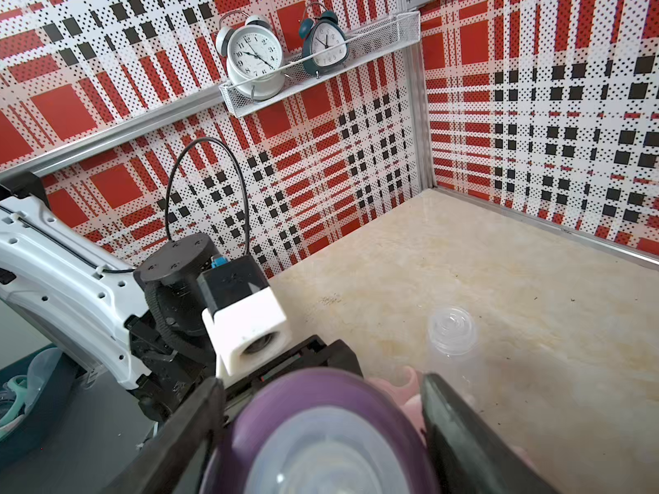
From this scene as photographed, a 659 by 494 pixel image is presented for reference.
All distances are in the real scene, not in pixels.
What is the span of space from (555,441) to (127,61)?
2.758 ft

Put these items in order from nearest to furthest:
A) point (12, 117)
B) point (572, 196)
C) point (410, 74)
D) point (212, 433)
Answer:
point (212, 433), point (12, 117), point (572, 196), point (410, 74)

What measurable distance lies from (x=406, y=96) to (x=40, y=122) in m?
0.806

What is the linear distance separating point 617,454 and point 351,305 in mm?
394

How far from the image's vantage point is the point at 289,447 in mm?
72

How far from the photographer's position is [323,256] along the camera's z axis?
75.1 cm

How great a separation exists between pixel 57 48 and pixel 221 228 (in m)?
0.406

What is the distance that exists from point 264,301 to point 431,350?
0.267 m

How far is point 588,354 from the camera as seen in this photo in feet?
1.305

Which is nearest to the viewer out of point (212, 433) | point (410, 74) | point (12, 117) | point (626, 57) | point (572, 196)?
point (212, 433)

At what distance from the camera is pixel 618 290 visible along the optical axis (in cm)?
45.5

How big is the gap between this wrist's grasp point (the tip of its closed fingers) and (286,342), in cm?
5.8

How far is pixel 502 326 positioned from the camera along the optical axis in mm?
462

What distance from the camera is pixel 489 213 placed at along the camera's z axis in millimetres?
682

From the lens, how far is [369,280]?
63.0 cm

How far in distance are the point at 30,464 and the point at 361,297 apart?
2.272 feet

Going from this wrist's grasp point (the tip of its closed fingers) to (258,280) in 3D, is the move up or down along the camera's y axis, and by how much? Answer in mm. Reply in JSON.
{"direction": "up", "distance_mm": 33}

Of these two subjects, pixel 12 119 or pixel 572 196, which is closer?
pixel 12 119

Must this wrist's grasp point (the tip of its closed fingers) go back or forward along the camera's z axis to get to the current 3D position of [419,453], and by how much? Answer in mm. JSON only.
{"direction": "back", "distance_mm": 21}

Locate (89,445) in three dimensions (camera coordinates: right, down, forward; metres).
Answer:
(-0.444, 0.341, 0.498)

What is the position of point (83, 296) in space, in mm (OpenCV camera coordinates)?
(-246, 46, 267)

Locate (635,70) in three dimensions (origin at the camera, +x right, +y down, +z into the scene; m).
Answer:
(0.446, -0.241, 0.416)

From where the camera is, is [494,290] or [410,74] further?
[410,74]

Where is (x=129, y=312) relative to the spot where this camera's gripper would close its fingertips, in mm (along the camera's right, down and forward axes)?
(-194, 11, 170)

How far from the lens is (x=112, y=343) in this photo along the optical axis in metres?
0.343

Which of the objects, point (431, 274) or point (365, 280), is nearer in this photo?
point (431, 274)

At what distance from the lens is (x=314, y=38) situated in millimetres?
529
